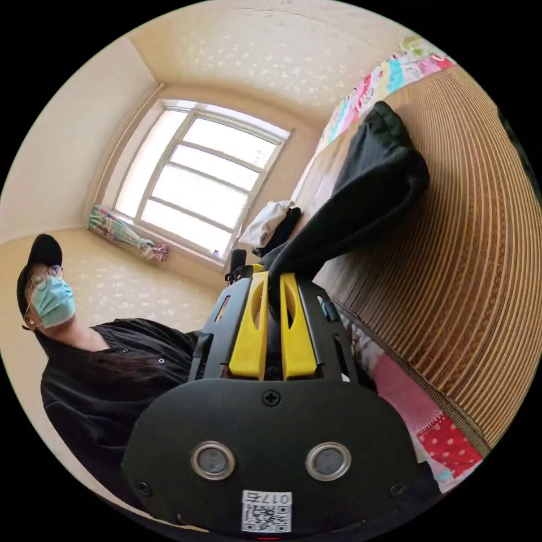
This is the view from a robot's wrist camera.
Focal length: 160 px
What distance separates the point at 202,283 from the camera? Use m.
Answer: 1.762 m
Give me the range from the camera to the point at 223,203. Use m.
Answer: 1.600 m
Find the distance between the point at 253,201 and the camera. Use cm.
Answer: 152.9 cm
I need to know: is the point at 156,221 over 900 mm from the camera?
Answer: Yes
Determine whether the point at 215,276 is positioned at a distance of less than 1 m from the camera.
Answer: No
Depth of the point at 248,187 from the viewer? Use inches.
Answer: 61.8 in
